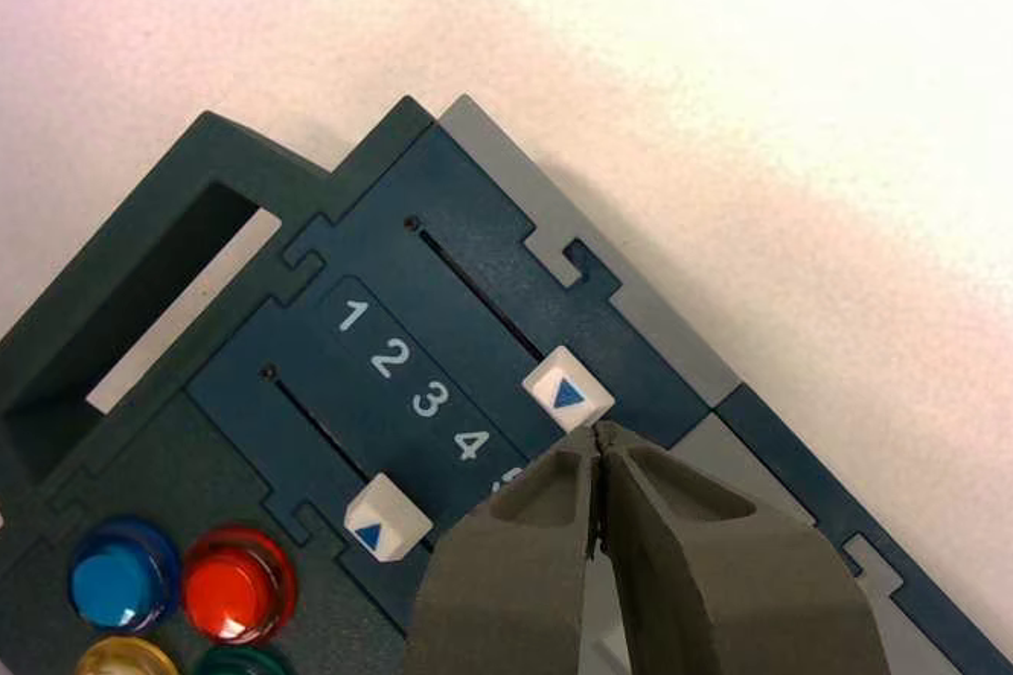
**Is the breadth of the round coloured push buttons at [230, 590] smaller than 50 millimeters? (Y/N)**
Y

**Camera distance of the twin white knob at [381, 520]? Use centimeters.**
15.4 centimeters

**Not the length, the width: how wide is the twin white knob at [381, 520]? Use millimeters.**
19 millimeters

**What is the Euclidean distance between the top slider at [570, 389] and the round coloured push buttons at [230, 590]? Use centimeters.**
10.3 centimeters

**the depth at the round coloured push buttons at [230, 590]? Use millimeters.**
166 millimeters

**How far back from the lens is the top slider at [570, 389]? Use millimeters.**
154 millimeters

